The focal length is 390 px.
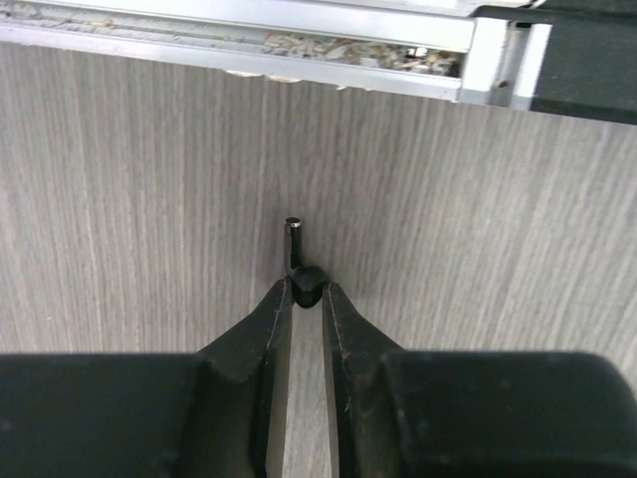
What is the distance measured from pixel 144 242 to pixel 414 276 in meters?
0.11

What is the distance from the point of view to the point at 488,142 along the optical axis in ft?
0.41

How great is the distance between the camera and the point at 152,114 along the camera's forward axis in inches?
5.43

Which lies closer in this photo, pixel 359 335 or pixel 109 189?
pixel 359 335

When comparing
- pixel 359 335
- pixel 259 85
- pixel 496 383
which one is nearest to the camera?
pixel 496 383

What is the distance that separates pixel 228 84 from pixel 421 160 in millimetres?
69

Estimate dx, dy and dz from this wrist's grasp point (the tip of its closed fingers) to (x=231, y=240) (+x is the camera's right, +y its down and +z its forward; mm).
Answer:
(-29, -19, 1)

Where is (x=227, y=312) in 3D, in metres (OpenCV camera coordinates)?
(-0.035, 0.028, 0.162)

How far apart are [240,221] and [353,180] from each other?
4.5cm

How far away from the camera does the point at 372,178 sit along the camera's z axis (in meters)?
0.13

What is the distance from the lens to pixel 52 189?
6.09 inches

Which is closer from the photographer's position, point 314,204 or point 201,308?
point 314,204

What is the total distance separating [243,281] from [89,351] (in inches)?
3.51

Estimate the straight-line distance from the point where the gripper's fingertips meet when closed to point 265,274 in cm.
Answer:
1.8

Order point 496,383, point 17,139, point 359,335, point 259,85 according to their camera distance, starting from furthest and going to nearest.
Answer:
1. point 17,139
2. point 259,85
3. point 359,335
4. point 496,383

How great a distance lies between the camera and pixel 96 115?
0.463 feet

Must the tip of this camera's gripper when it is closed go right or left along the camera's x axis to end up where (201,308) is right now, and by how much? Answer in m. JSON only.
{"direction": "left", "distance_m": 0.044}

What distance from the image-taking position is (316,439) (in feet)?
0.59

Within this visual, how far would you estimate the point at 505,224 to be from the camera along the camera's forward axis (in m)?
0.13

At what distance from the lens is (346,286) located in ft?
0.49

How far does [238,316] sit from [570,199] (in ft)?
0.42

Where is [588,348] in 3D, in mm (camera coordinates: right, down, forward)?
(102, 39, 143)

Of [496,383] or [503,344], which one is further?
[503,344]

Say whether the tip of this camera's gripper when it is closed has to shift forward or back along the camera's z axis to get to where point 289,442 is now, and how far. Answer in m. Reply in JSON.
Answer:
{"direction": "forward", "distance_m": 0.033}

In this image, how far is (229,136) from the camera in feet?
0.45

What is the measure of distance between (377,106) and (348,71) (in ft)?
0.08

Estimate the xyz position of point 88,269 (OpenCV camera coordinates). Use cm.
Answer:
(-9.6, 1.1, 16.6)
